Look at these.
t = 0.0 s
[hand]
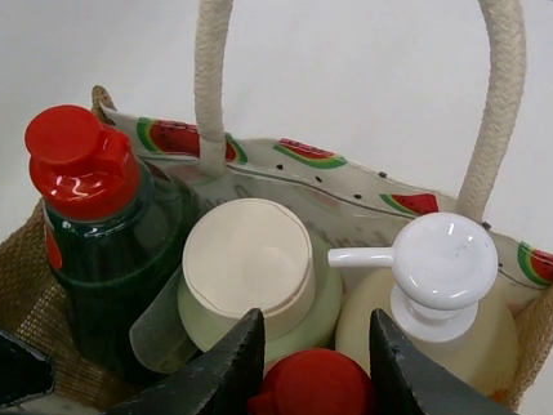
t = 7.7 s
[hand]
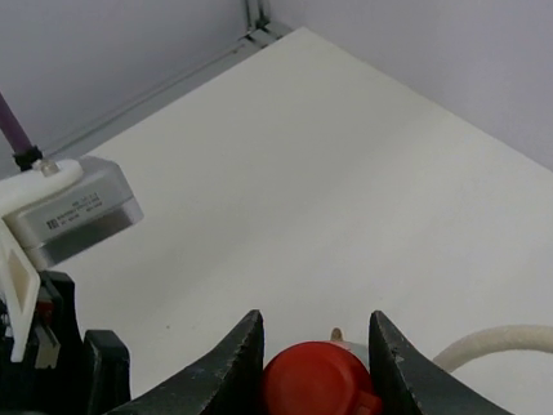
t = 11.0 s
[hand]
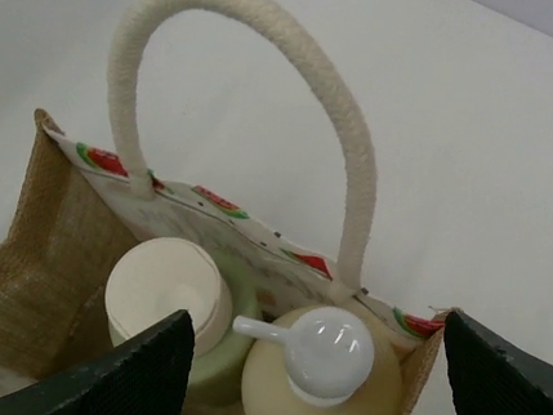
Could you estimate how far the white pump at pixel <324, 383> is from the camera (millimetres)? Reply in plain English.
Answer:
The camera is separated from the white pump at pixel <324, 383> by 158 mm.
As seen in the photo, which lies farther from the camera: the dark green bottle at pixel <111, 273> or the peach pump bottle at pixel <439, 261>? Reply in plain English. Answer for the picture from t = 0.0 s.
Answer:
Between the dark green bottle at pixel <111, 273> and the peach pump bottle at pixel <439, 261>, the one lying at greater depth is the dark green bottle.
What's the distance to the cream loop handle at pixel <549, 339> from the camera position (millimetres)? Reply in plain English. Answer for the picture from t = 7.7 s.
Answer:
The depth at the cream loop handle at pixel <549, 339> is 172 mm.
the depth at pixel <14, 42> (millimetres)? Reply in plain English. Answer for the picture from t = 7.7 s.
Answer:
The depth of pixel <14, 42> is 609 mm.
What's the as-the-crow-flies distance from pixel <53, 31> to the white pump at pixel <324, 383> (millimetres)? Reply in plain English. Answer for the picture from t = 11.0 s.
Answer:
From pixel <53, 31> to the white pump at pixel <324, 383> it is 447 mm.
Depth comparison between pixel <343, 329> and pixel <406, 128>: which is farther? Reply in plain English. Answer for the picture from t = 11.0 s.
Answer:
For pixel <343, 329> versus pixel <406, 128>, the deeper object is pixel <406, 128>.
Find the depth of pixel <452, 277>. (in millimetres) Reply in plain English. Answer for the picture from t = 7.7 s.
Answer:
Measured from the camera, pixel <452, 277> is 469 mm away.
